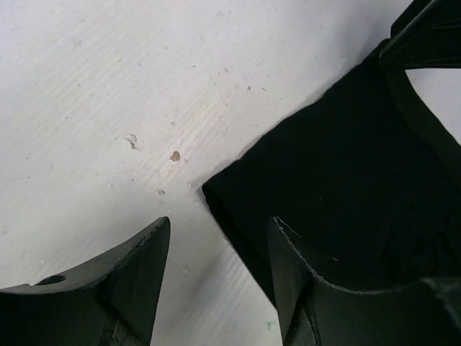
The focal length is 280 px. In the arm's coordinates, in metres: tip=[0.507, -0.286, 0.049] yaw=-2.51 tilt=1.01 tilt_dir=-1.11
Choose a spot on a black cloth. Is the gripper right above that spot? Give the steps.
Black cloth: at (344, 172)
Spot straight below the gripper: (209, 220)
Error right in the image ≈ 0.102 m
Error up in the image ≈ 0.036 m
Image right, in the arm's axes = (cos(yaw), sin(yaw)) = (cos(-2.51), sin(-2.51)) = (-0.807, -0.590)
Image up, in the arm's axes = (-sin(yaw), cos(yaw)) = (0.590, -0.807)
Move = error right × image right + error up × image up = 0.102 × (-0.807, -0.590) + 0.036 × (0.590, -0.807) = (-0.061, -0.089) m
Target = tip + move = (0.507, -0.286) + (-0.061, -0.089) = (0.446, -0.375) m
Distance to move = √((-0.061)² + (-0.089)²) = 0.108 m
Lined up (within 0.02 m)? 0.108 ≥ 0.02, so no
